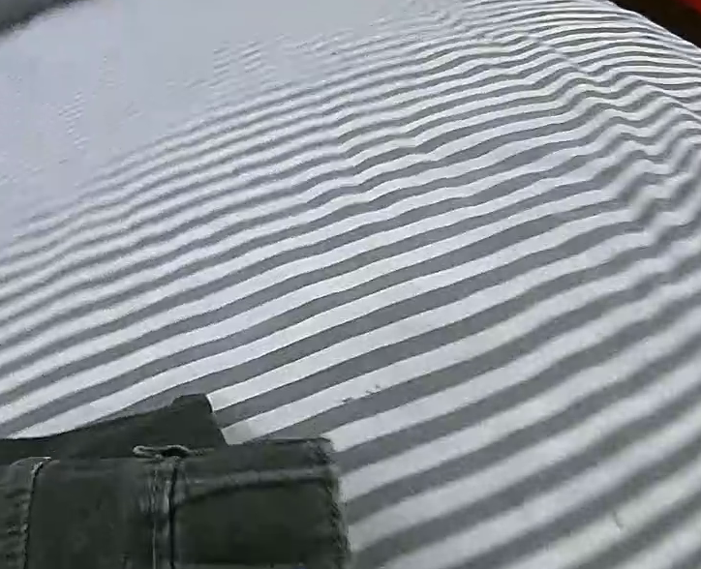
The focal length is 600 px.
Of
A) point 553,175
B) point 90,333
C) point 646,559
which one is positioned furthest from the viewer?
point 553,175

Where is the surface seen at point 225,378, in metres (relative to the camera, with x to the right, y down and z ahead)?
(-0.049, 0.037, 0.227)

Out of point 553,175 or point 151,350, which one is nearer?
point 151,350

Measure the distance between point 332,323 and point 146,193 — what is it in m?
0.158

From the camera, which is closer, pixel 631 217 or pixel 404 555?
pixel 404 555

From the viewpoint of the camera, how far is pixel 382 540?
6.95 inches

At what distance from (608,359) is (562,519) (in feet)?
0.236

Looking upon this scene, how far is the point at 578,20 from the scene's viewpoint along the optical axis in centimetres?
49.4

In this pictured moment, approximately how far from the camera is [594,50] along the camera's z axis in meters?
0.438

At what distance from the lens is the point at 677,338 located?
226 millimetres

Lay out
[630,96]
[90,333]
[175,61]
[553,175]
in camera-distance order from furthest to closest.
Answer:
[175,61]
[630,96]
[553,175]
[90,333]

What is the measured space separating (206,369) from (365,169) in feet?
0.487

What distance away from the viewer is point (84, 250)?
300 millimetres

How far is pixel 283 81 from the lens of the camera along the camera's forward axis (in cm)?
41.9

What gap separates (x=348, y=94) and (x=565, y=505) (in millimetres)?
299

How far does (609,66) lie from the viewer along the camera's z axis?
414 mm

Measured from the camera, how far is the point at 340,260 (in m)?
0.271

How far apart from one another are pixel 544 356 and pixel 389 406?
0.066 m

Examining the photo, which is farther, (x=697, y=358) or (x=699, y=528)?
(x=697, y=358)

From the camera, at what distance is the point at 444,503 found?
0.184 metres

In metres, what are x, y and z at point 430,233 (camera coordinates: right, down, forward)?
(0.038, -0.024, 0.279)

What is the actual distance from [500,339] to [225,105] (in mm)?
266

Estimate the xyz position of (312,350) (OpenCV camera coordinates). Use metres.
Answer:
(-0.015, 0.026, 0.234)
